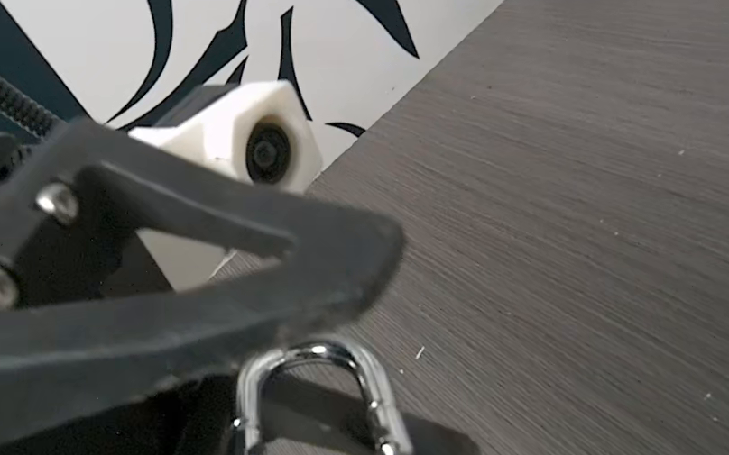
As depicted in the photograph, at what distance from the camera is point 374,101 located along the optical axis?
73.3 centimetres

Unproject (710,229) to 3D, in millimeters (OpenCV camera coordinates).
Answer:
(203, 5, 417)

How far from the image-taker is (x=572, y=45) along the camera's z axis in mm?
601

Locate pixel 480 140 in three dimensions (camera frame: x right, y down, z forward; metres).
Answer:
(0.093, -0.067, 0.567)

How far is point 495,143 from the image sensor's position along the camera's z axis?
1.817ft

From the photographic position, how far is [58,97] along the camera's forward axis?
0.530 meters

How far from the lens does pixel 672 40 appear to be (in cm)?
55.1

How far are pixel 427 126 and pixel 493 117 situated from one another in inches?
2.51

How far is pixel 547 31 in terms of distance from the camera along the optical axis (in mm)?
630

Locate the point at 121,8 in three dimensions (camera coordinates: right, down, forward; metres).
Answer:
(-0.224, -0.185, 0.540)

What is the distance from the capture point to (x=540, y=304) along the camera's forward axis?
0.425 metres

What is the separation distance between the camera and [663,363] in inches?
14.46

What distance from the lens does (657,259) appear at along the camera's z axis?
41.6 centimetres
